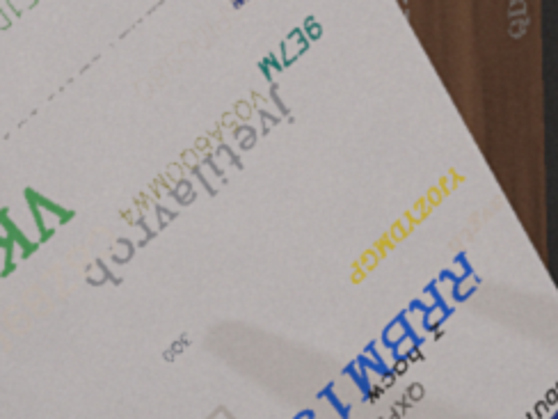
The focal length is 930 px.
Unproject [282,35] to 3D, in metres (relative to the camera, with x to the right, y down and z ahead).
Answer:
(0.001, -0.035, 0.188)

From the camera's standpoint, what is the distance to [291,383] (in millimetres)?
205

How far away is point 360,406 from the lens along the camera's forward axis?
216 mm

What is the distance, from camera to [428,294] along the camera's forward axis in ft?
0.722

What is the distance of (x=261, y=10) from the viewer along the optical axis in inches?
7.28

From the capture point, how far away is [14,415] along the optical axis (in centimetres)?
17.4

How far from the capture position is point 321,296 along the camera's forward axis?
20.5 cm

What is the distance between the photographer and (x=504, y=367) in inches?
9.31

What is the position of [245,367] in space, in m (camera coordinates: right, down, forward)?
(-0.007, 0.034, 0.198)

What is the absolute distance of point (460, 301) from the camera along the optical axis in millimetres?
225

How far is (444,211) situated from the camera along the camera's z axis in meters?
0.218

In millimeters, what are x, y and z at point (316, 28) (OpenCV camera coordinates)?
(7, -37, 192)
